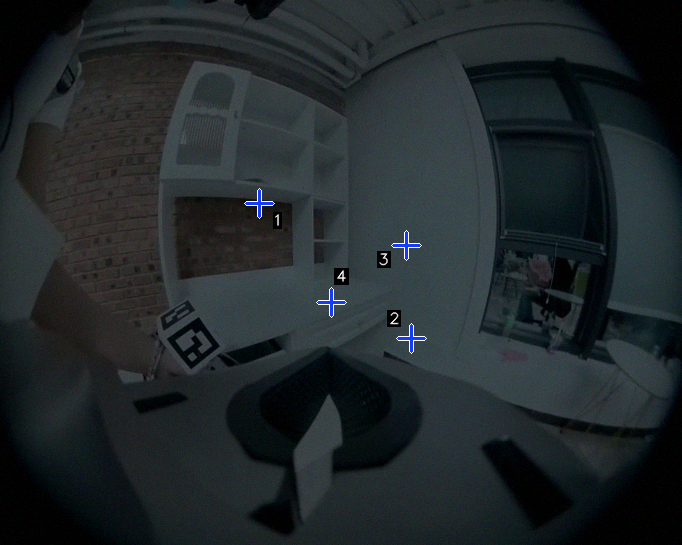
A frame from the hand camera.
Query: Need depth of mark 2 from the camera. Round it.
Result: 106 centimetres
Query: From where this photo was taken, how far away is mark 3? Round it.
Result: 103 centimetres
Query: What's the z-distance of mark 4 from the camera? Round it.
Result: 65 centimetres
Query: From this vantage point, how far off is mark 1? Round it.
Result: 91 centimetres
